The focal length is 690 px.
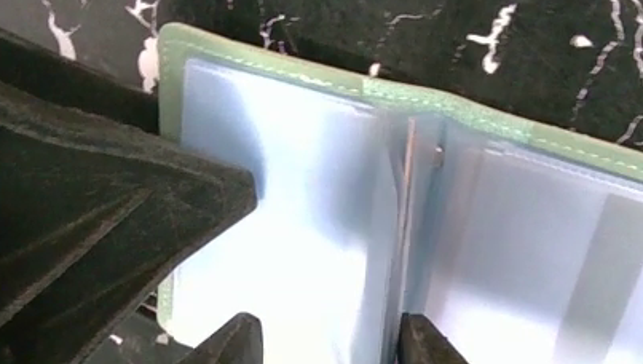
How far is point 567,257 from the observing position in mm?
165

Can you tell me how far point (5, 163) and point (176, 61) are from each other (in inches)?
2.79

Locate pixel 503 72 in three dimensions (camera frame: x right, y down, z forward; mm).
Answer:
(43, -25, 163)

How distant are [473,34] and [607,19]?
0.097ft

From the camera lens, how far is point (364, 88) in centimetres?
17.5

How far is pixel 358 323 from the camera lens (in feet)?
0.650

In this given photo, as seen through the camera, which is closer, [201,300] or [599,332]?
[599,332]

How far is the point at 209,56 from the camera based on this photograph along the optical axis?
18.8 cm

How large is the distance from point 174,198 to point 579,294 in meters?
0.101

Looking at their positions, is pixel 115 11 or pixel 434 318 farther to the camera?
pixel 115 11

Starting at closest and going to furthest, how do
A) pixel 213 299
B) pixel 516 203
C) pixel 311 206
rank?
pixel 516 203
pixel 311 206
pixel 213 299

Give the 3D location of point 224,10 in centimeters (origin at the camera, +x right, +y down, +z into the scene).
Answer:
(-2.6, -4.5, 19.1)

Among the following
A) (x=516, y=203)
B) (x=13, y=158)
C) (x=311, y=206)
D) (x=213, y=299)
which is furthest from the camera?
(x=213, y=299)

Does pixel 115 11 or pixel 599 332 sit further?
pixel 115 11

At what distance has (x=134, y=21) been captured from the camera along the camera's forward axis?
0.676 feet

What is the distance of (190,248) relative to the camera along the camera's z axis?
0.568 ft

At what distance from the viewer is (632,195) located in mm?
154

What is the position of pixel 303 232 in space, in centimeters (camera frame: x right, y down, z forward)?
(-0.5, 1.4, 19.4)

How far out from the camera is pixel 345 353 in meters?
0.204

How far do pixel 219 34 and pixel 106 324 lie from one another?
0.084m

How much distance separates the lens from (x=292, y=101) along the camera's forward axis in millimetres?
182

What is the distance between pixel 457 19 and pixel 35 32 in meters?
0.135

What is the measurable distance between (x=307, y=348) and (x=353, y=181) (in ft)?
0.191
